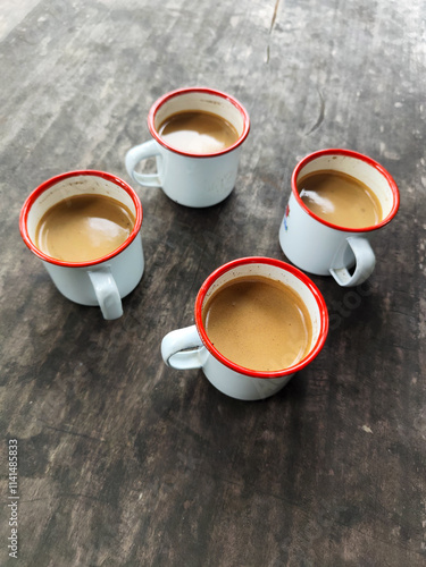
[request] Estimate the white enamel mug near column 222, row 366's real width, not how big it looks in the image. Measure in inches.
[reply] 3.2 inches
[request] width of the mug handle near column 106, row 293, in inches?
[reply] 0.5 inches
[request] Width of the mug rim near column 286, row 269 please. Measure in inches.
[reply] 3.1 inches
